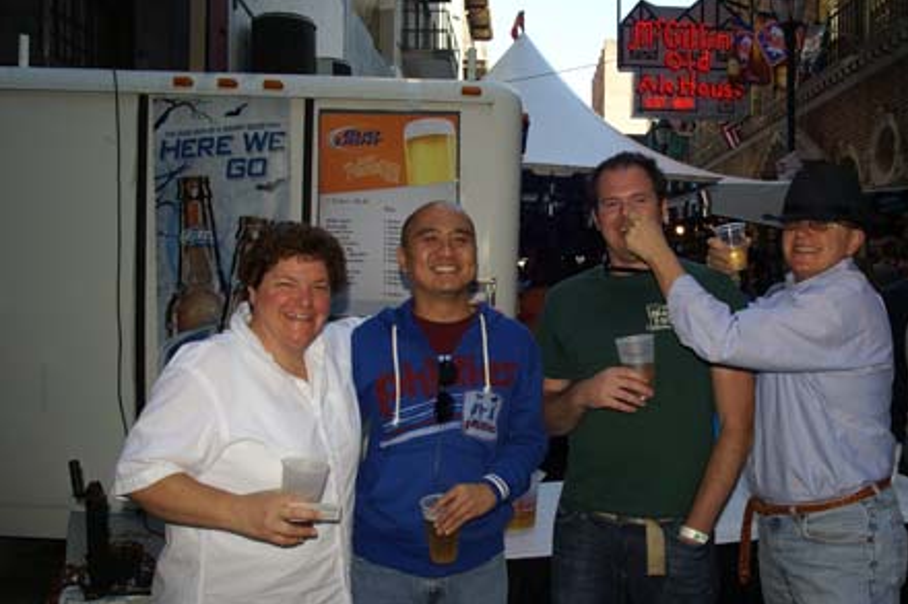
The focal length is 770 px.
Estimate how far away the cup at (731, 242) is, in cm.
217.0
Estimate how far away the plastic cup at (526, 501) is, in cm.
210.0
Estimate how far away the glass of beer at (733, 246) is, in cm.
217.0
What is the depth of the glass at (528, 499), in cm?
210.0
